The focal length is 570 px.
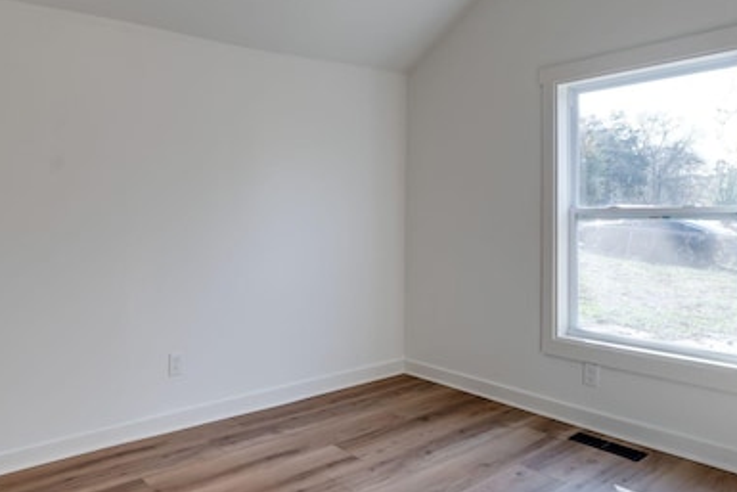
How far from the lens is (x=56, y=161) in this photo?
2566 mm

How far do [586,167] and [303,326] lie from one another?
1946 mm

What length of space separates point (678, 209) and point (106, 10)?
3029 millimetres

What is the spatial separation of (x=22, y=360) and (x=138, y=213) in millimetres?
909

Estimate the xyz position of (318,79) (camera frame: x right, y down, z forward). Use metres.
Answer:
(-0.35, -1.10, 3.72)

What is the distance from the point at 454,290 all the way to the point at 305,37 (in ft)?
6.34

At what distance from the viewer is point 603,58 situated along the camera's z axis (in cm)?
321

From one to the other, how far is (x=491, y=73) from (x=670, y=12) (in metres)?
1.02

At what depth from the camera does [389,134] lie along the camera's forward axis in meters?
4.18

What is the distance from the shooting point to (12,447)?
8.10 feet

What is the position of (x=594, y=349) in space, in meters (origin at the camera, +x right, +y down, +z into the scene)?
(1.22, 0.57, 3.33)

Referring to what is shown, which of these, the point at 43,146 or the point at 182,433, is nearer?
the point at 43,146

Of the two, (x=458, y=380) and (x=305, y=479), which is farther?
(x=458, y=380)

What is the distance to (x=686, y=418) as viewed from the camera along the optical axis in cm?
302

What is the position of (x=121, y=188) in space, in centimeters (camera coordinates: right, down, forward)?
(-128, -30, 279)

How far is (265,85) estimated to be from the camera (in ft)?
11.2

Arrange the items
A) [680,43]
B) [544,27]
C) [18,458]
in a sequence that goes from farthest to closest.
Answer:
[544,27], [680,43], [18,458]

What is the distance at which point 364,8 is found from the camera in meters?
3.44

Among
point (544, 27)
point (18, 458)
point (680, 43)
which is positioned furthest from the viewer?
point (544, 27)

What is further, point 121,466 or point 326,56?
point 326,56

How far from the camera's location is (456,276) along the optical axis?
3989mm

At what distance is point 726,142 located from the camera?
2.94 m

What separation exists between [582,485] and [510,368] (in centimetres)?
110
